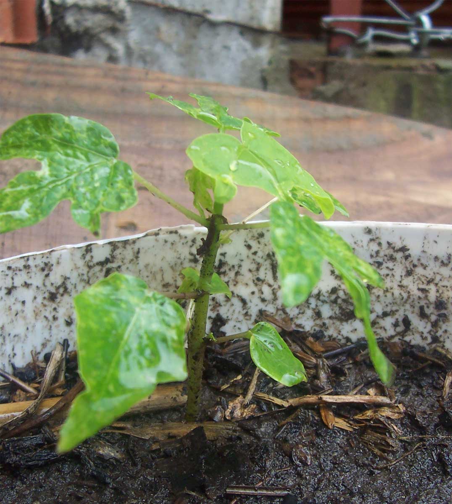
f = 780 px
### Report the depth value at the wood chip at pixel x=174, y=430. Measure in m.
0.326 m

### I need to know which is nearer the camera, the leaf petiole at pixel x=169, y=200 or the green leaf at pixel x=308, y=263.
The green leaf

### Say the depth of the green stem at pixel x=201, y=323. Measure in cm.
30.3 cm

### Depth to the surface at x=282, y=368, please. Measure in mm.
295 mm

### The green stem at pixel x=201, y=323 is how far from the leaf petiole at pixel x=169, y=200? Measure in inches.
2.1 in

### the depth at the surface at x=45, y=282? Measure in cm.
33.9 cm

